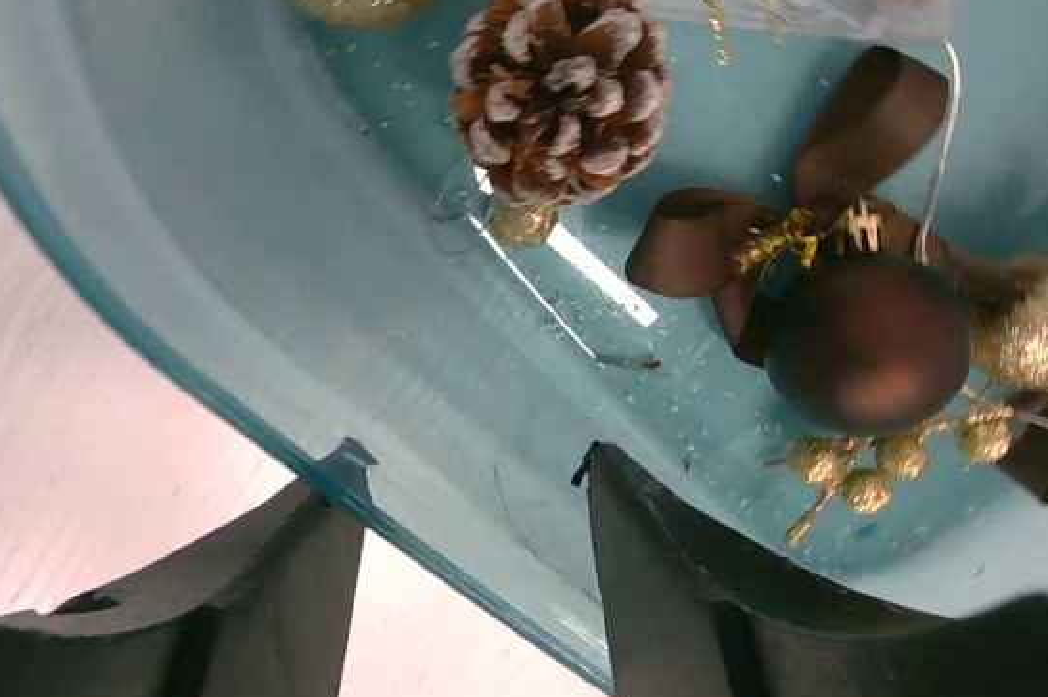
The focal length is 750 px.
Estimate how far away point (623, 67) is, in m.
0.136
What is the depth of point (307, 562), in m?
0.097
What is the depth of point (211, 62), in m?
0.152
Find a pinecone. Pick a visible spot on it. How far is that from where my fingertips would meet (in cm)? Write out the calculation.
Where the fingertips would meet: at (475, 456), depth ≈ 14.9 cm
Pinecone: at (562, 79), depth ≈ 13.5 cm
Forward = object depth - fingertip depth = 13.5 - 14.9 = -1.4 cm
Right of the fingertips ≈ 1.6 cm
Down from the fingertips ≈ -6.9 cm
Straight-line distance = √(forward² + right² + down²) = √((-1.4)² + 1.6² + (-6.9)²) = 7.2 cm
